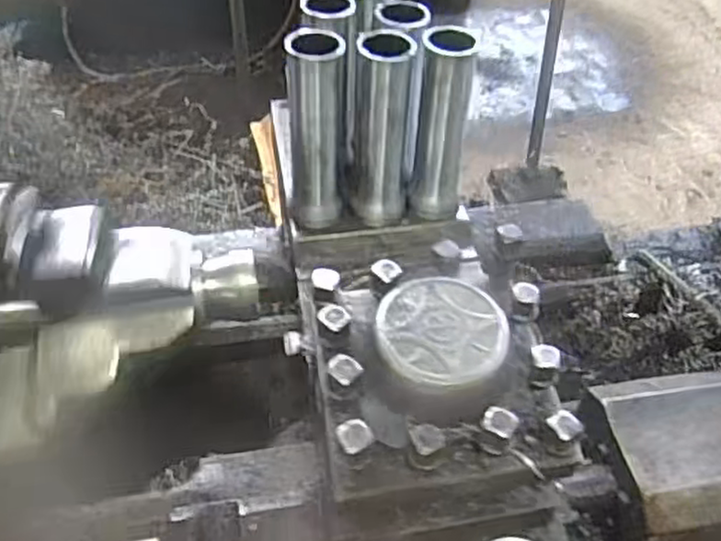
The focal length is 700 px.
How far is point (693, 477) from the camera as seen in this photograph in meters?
0.50

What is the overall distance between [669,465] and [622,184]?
5.782 ft

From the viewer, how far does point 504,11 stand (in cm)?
271.1

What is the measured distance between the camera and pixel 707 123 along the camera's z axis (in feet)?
7.51

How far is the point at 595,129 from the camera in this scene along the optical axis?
221.1 centimetres

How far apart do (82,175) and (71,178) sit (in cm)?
2.3

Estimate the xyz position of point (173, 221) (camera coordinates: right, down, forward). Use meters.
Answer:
(-0.439, -0.121, 1.694)

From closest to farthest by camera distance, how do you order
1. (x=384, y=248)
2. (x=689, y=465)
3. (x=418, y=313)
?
(x=418, y=313), (x=689, y=465), (x=384, y=248)

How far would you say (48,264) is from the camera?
48.6 cm

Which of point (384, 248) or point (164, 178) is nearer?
point (384, 248)

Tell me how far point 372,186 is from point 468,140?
1.62m

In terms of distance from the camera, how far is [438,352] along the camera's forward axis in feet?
1.38

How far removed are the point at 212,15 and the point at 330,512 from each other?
2.06 m

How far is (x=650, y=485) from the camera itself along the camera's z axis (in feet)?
1.62

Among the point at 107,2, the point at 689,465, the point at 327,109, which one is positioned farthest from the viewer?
the point at 107,2

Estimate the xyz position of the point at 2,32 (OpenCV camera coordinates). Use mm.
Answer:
(-791, -532, 1587)

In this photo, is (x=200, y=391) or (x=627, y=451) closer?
(x=627, y=451)

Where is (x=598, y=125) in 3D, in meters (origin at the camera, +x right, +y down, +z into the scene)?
(0.773, -0.472, 2.210)

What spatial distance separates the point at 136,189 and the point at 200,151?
268mm

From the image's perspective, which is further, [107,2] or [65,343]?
[107,2]

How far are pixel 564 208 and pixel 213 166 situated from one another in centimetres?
131.4

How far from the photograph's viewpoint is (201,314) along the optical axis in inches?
21.35

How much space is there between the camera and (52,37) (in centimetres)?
232.9
